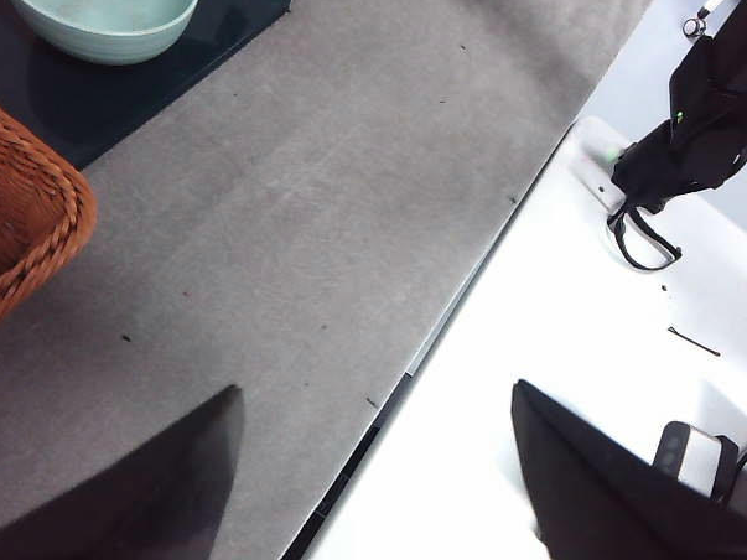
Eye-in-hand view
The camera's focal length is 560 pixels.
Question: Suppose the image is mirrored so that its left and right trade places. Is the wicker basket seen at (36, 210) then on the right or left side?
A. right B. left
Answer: A

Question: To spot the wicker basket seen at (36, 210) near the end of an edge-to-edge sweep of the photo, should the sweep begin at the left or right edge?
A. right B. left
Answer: A

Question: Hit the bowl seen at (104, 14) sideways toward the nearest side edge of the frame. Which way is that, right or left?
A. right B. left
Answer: B

